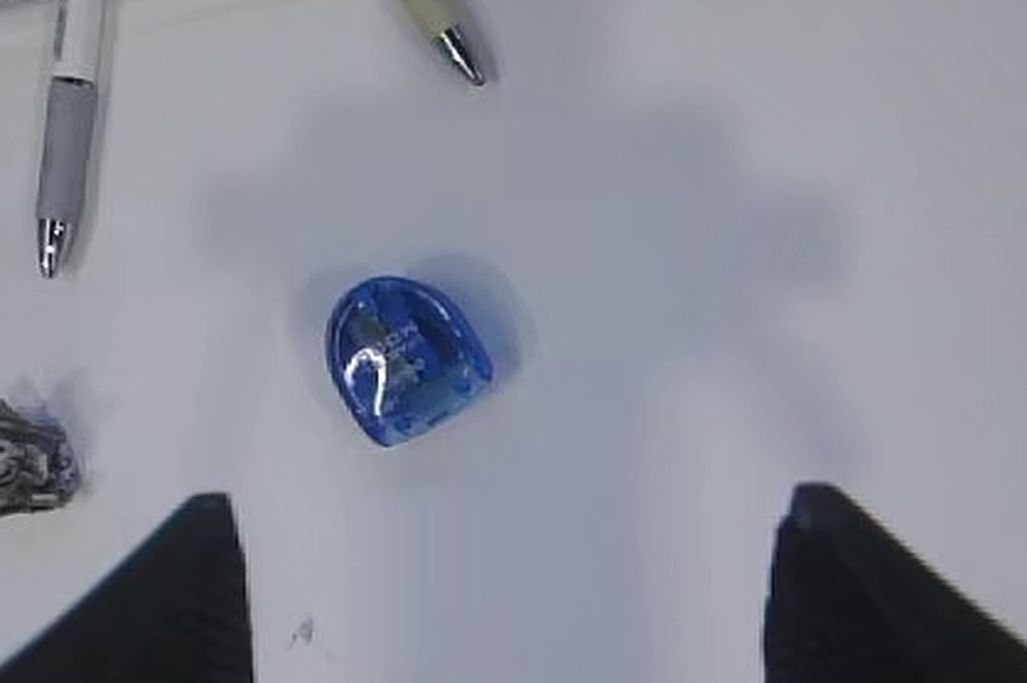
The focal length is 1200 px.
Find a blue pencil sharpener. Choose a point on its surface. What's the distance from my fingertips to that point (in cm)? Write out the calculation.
Where the fingertips would meet: at (498, 523), depth ≈ 12.1 cm
Blue pencil sharpener: at (404, 355), depth ≈ 30.4 cm
Ahead = object depth − fingertip depth = 30.4 − 12.1 = 18.3 cm
Right of the fingertips ≈ -2.6 cm
Down from the fingertips ≈ -0.4 cm
Total distance = √(ahead² + right² + down²) = √(18.3² + (-2.6)² + (-0.4)²) = 18.5 cm
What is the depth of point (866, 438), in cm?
29.7
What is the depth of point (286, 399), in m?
0.33
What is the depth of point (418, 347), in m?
0.30
